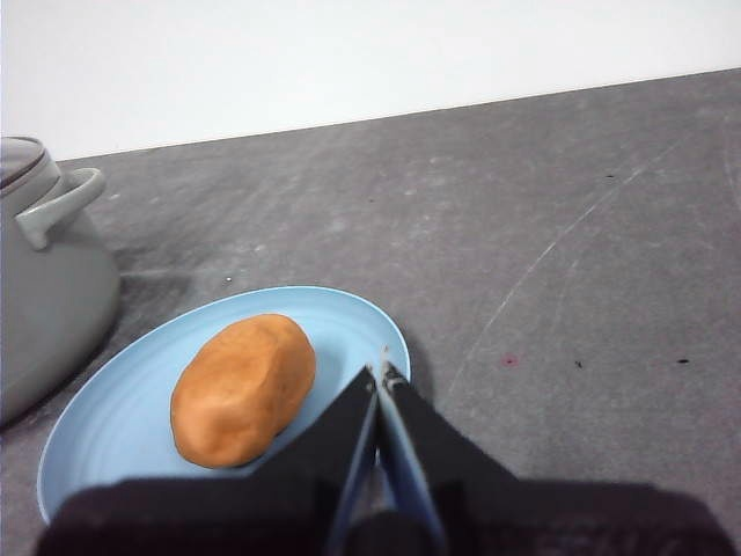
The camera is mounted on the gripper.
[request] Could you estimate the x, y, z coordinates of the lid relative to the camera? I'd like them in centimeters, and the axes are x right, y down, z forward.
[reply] (-24.9, -8.5, 36.4)
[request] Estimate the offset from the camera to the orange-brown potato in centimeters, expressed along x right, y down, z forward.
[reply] (-6.3, 5.1, 24.7)
